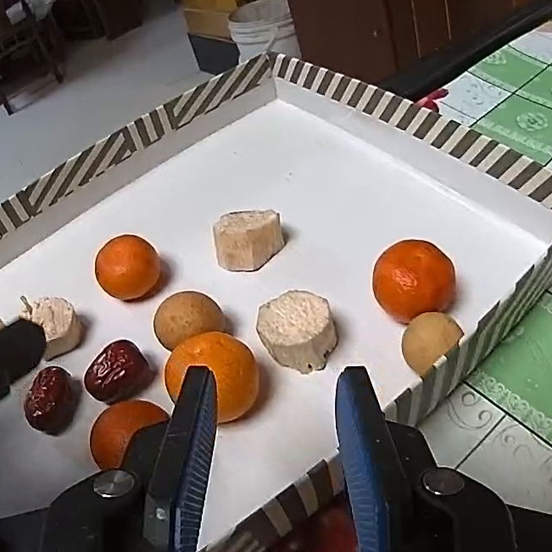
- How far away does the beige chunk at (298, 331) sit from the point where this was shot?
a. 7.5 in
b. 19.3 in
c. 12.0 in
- a.
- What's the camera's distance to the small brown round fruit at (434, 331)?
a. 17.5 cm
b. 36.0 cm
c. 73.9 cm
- a.
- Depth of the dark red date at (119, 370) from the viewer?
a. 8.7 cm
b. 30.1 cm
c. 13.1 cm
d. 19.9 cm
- d.
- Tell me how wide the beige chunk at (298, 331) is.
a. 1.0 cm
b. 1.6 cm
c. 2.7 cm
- c.
